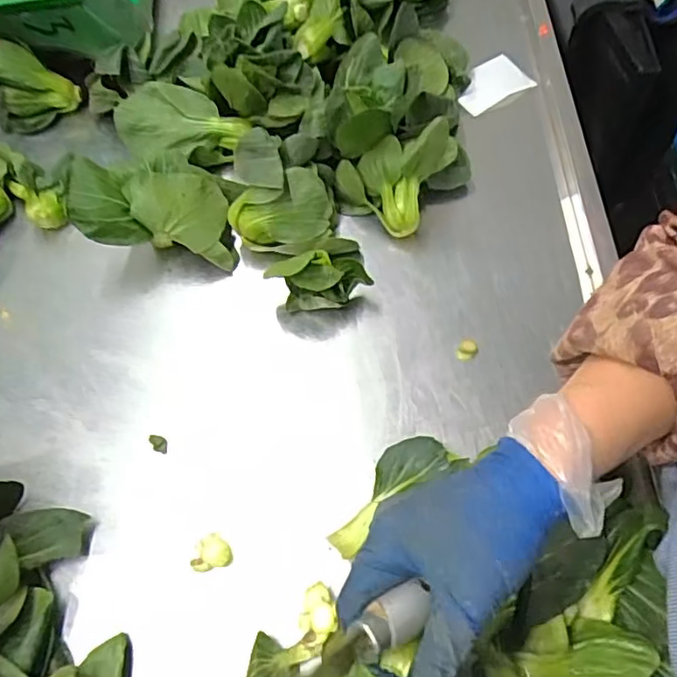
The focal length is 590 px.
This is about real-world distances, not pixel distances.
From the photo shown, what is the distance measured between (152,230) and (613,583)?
1.417ft

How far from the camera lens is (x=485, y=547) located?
26.2 centimetres

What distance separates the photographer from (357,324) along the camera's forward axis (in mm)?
509

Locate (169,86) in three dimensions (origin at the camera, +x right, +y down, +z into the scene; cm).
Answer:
(-16.4, -24.4, 57.4)

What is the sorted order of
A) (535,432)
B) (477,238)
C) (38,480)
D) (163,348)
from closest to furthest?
1. (535,432)
2. (38,480)
3. (163,348)
4. (477,238)

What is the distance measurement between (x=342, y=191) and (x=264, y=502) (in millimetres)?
285

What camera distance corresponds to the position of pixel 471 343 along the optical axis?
486mm

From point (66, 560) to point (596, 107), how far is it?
109.3 cm

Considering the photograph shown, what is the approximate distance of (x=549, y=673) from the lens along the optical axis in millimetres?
338

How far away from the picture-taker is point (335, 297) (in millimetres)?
492

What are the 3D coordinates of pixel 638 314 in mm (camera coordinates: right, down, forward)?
(160, -13, 315)

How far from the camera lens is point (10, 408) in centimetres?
48.1

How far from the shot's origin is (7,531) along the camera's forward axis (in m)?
0.399

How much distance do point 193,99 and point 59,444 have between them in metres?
0.347

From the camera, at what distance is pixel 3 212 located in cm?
55.7

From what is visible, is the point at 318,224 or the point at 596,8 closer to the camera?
the point at 318,224

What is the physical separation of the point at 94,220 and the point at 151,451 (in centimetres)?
19.6

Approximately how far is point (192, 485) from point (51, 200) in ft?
1.008

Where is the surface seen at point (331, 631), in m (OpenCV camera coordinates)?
(-0.005, 0.187, 0.377)

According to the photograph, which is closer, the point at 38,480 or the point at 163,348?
the point at 38,480

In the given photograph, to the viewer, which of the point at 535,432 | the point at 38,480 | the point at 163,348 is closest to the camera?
the point at 535,432

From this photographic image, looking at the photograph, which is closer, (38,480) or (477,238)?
(38,480)

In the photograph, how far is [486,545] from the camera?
0.262m
